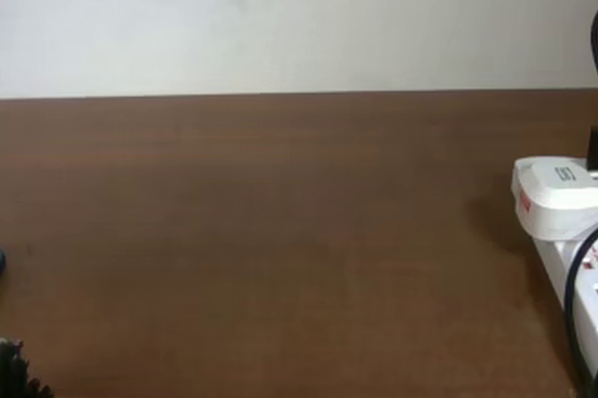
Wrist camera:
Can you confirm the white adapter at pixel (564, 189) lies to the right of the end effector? yep
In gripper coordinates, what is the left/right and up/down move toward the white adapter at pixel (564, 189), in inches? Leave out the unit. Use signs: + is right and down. (5.8, 3.5)
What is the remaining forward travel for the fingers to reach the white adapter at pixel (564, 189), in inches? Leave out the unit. 9.3
